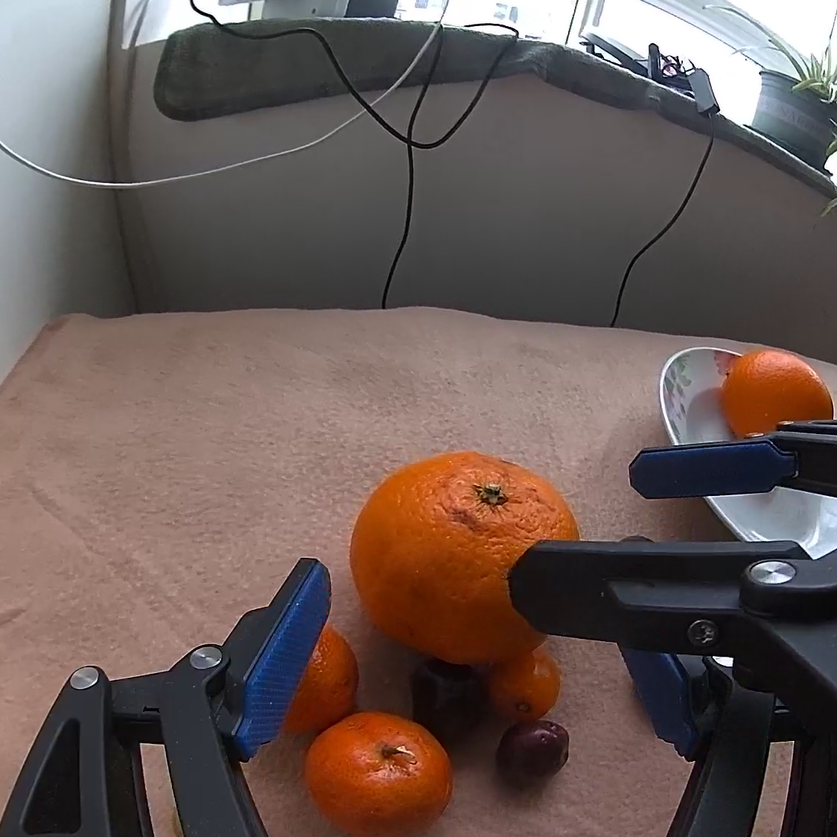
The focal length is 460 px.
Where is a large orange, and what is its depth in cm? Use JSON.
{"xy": [440, 535], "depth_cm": 12.0}
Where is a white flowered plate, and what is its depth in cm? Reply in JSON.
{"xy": [817, 521], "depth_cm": 21.7}
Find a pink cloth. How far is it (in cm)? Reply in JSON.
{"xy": [150, 468], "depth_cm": 17.0}
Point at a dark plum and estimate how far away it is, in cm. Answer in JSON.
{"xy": [532, 753], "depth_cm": 11.3}
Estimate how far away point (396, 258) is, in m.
0.380
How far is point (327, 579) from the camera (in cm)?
11.3
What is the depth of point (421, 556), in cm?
11.8
